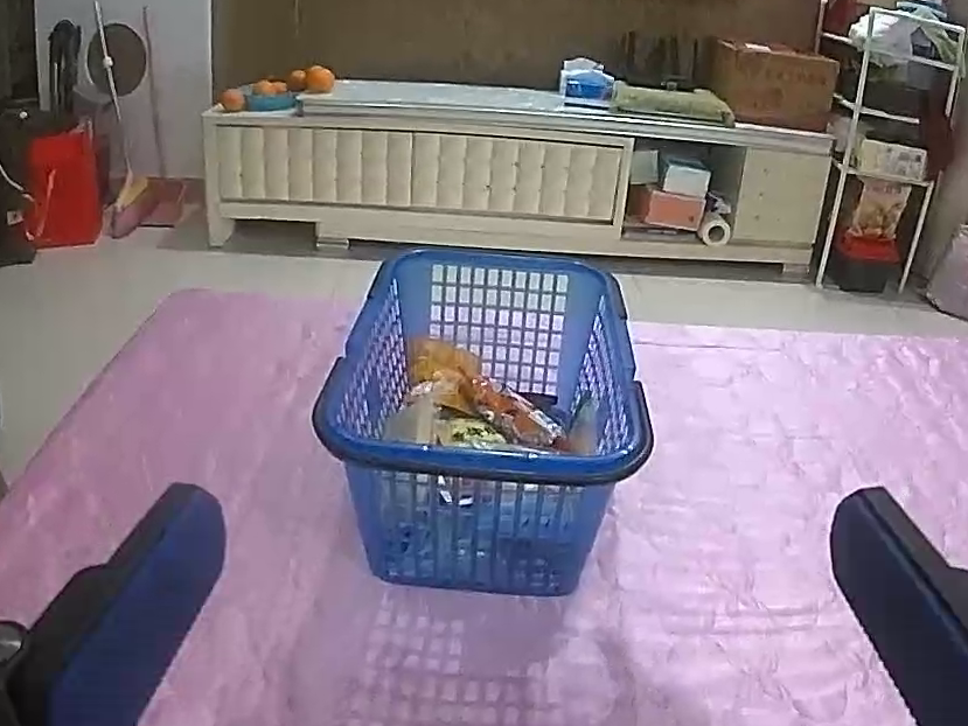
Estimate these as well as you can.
(1) Between the snack packets and the pink quilted cloth, what's closest to the camera?
Solution: the snack packets
(2) Tell me the distance between the camera and the blue plastic basket. Round it. Say it as you would aloud.
Solution: thirty-five centimetres
(3) Width of the blue plastic basket greater than 8 centimetres? Yes or no?
Solution: yes
